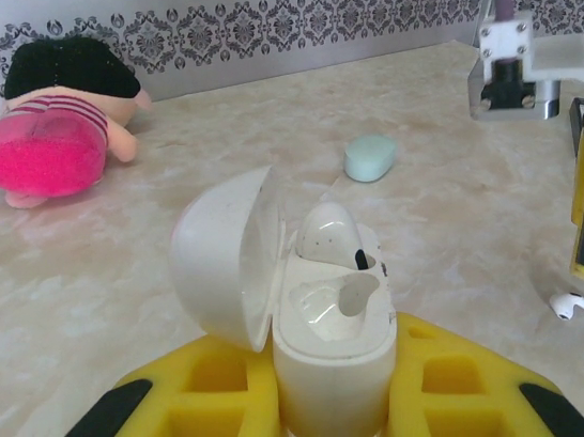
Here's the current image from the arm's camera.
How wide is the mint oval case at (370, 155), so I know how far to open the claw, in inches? Maybe 2.0 inches.
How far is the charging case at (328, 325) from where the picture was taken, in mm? Estimated at 70 millimetres.
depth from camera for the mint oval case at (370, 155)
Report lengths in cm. About 38.3 centimetres.
